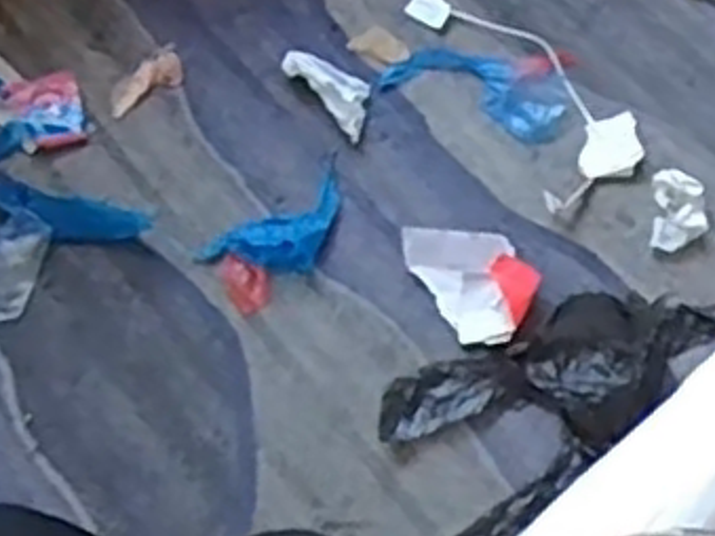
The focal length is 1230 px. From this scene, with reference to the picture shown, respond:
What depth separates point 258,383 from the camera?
1.075m

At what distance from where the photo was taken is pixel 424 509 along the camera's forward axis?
1.017m

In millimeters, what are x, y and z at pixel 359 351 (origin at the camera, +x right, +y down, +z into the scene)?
(3, 72, 1080)

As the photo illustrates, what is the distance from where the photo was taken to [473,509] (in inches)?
39.63

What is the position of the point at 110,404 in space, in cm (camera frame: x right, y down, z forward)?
(-20.7, 11.4, 106.7)

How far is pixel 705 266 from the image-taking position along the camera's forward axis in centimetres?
110.2

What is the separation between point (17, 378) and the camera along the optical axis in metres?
1.081

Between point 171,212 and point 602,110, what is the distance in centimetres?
41.3

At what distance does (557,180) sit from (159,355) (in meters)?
0.393

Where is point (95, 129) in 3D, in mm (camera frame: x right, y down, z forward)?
(-245, -131, 1174)

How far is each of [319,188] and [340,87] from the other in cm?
10.4

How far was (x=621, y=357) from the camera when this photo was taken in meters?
1.050

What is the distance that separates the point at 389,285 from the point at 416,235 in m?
0.053

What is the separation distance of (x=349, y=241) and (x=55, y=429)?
0.299m

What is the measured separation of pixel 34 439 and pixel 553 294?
461mm

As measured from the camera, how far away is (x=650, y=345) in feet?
3.441

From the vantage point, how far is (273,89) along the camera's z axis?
1174 millimetres

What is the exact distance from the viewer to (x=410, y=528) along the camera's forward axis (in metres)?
1.012
